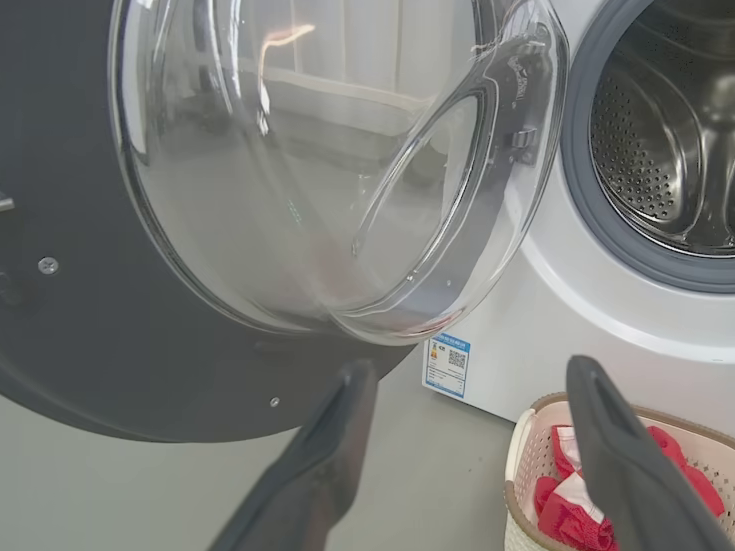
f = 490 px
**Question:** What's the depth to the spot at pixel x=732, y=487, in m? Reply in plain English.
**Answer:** Around 0.491 meters.

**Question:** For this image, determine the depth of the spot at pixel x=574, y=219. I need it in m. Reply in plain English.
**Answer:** Roughly 0.598 meters from the viewpoint.

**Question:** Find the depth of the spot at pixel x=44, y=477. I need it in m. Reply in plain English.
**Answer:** Close to 0.685 meters.

